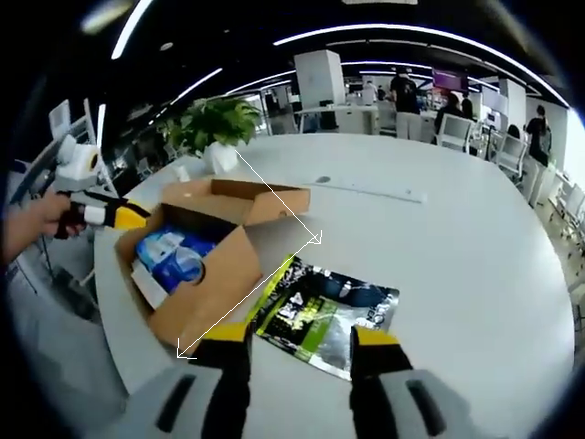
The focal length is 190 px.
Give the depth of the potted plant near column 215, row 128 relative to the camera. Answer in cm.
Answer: 55.5 cm
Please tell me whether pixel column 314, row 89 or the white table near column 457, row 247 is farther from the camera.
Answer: pixel column 314, row 89
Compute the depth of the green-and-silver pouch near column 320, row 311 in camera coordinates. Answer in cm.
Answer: 20.7 cm
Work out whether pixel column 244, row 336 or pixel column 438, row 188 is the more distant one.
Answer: pixel column 438, row 188
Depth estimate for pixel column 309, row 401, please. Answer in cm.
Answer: 13.3 cm
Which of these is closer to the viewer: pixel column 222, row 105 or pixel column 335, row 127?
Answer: pixel column 222, row 105
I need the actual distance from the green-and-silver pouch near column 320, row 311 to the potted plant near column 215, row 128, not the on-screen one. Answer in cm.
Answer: 66.4 cm
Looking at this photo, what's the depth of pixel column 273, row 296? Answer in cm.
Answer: 23.1 cm
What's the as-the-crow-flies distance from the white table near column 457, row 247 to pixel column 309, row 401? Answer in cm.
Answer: 30.1 cm
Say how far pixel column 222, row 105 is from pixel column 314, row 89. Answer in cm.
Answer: 522.4 cm
